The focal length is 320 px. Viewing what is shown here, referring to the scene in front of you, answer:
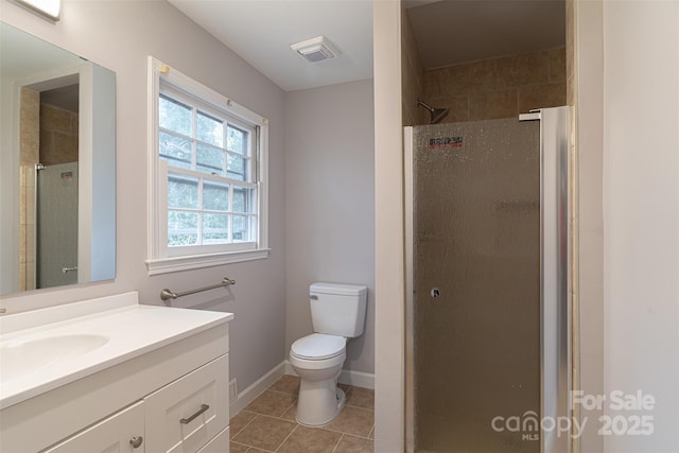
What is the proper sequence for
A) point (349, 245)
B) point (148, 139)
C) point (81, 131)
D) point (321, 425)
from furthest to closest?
point (349, 245) > point (321, 425) > point (148, 139) > point (81, 131)

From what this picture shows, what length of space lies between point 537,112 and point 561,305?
0.85m

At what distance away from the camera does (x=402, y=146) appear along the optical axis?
5.24 feet

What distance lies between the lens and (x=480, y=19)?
1.90m

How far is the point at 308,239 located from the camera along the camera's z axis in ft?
8.76

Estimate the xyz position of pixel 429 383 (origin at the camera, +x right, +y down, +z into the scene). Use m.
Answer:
(0.44, 0.78, 1.60)

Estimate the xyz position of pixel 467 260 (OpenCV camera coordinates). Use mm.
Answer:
(611, 162, 1542)

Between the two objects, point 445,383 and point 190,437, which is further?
point 445,383

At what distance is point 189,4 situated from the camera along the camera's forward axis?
5.52 ft

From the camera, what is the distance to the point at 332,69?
2.35 metres

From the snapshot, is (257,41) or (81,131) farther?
(257,41)

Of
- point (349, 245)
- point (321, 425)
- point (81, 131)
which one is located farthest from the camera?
point (349, 245)

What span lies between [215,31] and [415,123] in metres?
1.31

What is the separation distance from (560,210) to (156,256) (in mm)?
1884

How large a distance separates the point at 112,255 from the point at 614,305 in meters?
2.04

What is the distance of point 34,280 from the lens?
114cm

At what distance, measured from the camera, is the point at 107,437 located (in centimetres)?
84

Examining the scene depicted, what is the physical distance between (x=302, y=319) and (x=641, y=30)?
249 cm

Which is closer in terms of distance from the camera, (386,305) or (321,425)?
(386,305)

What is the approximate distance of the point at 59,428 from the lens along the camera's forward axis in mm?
748

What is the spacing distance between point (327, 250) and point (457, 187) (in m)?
1.30

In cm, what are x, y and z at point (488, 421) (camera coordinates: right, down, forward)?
(70, 92, 152)

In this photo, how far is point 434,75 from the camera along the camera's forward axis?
8.16 ft
